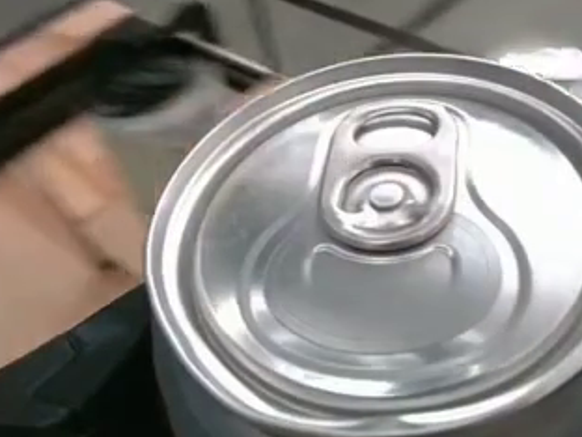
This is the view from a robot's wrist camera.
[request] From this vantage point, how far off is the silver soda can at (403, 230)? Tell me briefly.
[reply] The silver soda can at (403, 230) has a depth from the camera of 7.2cm.
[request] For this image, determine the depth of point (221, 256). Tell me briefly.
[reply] From where the picture was taken, point (221, 256) is about 7.8cm away.
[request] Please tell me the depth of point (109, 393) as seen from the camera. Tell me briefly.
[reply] From the lens, point (109, 393) is about 6.9cm away.
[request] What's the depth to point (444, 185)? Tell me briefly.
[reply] The distance from the camera to point (444, 185) is 7.4cm.
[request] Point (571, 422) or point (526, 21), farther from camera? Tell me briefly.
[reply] Given point (571, 422) and point (526, 21), the farther one from the lens is point (526, 21).
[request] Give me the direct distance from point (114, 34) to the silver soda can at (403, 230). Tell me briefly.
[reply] From point (114, 34) to the silver soda can at (403, 230) it is 65.0cm.
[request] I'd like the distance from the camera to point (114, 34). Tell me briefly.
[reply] Point (114, 34) appears at a camera distance of 65.8cm.
